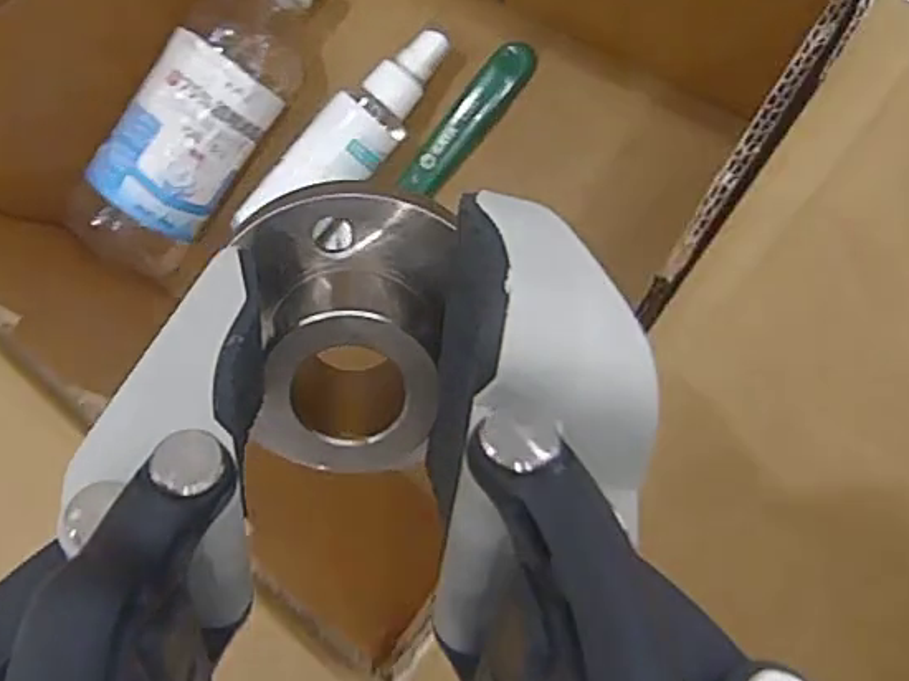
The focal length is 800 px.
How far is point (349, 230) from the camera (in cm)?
13.0
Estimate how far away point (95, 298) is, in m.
0.374
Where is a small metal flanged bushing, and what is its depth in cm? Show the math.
Location: (351, 270)
Opposite edges: (318, 467), (352, 189)
Span in pixels = √((352 - 318)² + (467 - 189)²) = 280 px
Real span ≈ 4.7 cm
Distance from the camera = focal length × real span / span in pixels = 800 × 4.7 / 280 = 13.4 cm
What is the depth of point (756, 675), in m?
0.068
